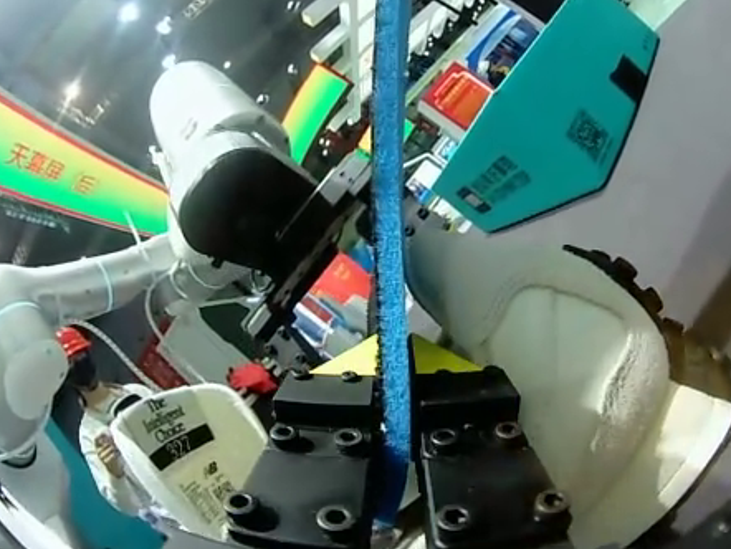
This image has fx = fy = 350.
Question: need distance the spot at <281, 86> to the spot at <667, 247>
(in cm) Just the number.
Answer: 826.4

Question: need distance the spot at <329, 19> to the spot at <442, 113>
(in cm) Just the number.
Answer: 339.8

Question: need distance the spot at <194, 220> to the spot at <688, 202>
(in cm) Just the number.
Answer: 27.9

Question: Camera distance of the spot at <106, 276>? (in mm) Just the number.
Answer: 502

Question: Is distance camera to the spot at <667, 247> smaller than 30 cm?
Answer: Yes.

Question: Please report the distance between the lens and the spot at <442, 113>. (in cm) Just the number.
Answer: 721.6

